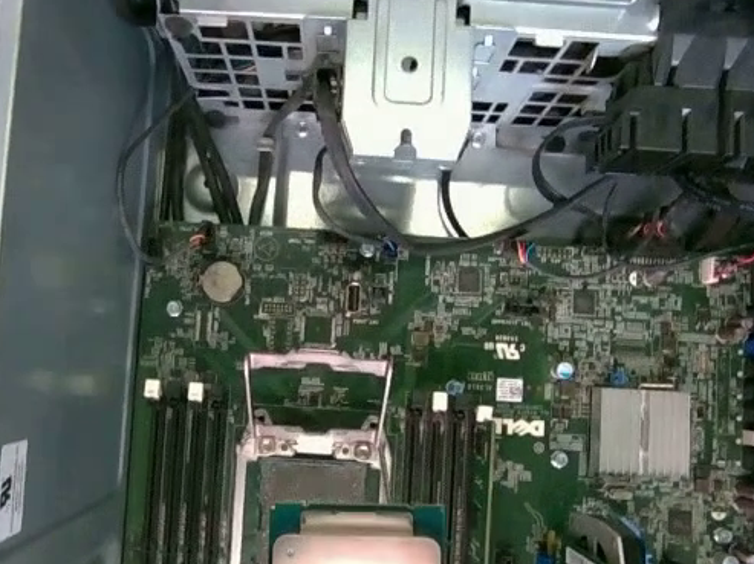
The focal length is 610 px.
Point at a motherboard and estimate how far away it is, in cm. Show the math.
Location: (549, 399)
Endpoints: (131, 433), (739, 469)
Size in the image = √((739 − 131)² + (469 − 433)²) = 609 px
True size ≈ 30.1 cm
Distance = focal length × true size ÷ size in the image = 610 × 30.1 ÷ 609 = 30.1 cm
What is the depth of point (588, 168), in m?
0.261
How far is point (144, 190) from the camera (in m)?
0.299
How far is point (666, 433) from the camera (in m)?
0.287
